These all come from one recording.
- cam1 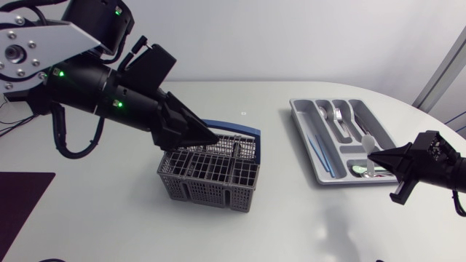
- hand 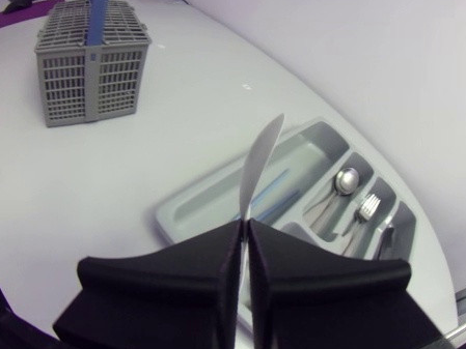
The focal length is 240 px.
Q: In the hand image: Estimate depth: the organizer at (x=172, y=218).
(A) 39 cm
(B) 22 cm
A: (B) 22 cm
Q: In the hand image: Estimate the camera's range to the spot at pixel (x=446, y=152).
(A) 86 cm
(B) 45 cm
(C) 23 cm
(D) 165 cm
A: (B) 45 cm
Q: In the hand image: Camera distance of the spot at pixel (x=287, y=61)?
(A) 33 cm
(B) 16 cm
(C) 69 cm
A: (C) 69 cm
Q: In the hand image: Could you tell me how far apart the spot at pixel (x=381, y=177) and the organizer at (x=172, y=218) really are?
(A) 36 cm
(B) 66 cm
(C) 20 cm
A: (A) 36 cm
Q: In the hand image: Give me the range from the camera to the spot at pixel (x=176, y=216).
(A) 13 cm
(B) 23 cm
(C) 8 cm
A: (B) 23 cm
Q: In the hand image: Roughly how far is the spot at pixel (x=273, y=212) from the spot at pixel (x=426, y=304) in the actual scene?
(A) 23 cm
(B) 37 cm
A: (B) 37 cm
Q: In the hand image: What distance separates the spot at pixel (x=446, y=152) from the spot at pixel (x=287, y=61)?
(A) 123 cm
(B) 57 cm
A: (B) 57 cm
